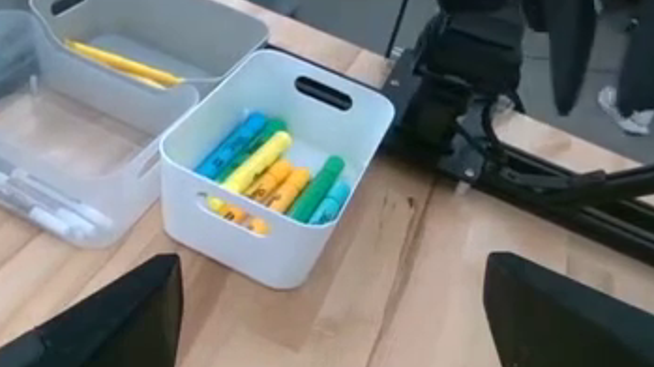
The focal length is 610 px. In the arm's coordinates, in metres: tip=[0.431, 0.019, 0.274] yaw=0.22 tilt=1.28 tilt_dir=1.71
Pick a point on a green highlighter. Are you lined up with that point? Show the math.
Green highlighter: at (319, 186)
Where the gripper would land if lowered vertically: below the picture
Error right in the picture ≈ 0.080 m
Error up in the picture ≈ 0.338 m
Picture right, in the arm's axes = (cos(yaw), sin(yaw)) = (cos(0.22), sin(0.22)) = (0.976, 0.218)
Picture up, in the arm's axes = (-sin(yaw), cos(yaw)) = (-0.218, 0.976)
Move = error right * picture right + error up * picture up = 0.080 * (0.976, 0.218) + 0.338 * (-0.218, 0.976) = (0.004, 0.347) m
Target = tip + move = (0.431, 0.019) + (0.004, 0.347) = (0.435, 0.366) m
Distance to move = sqrt(0.004^2 + 0.347^2) = 0.347 m
Lined up (within 0.02 m)? 0.347 >= 0.02, so no
